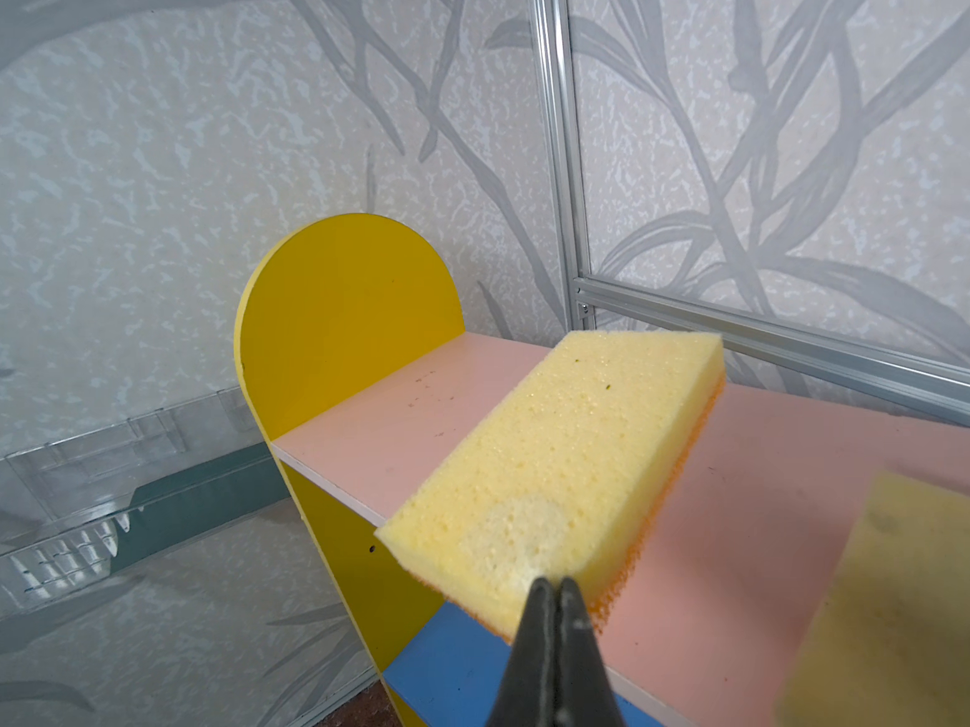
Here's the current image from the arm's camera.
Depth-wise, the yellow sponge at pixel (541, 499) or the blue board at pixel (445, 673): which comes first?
The yellow sponge.
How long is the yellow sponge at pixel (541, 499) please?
5 inches.
